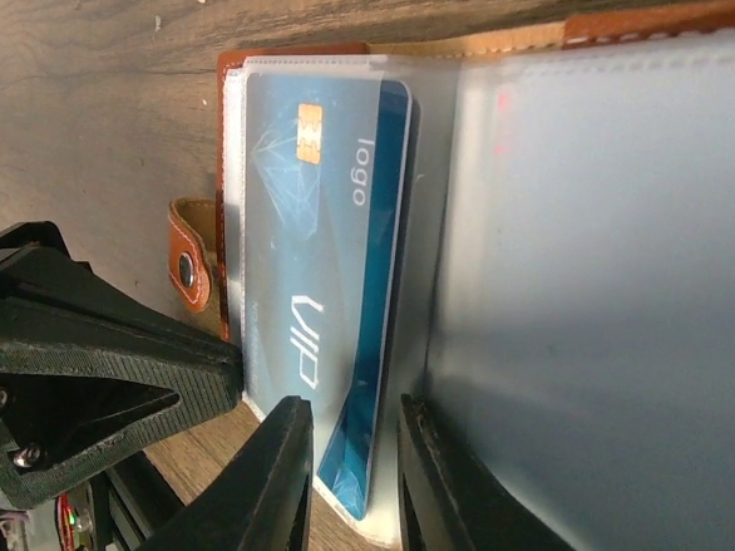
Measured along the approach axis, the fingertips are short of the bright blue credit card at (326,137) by 0.7 in.
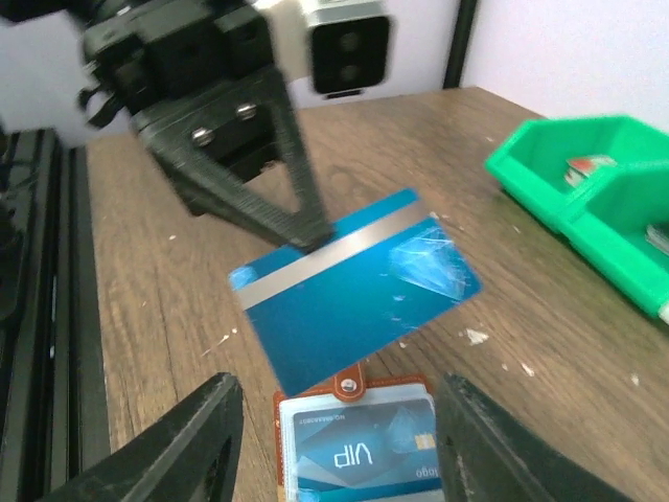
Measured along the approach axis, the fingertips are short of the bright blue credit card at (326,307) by 2.3 in.
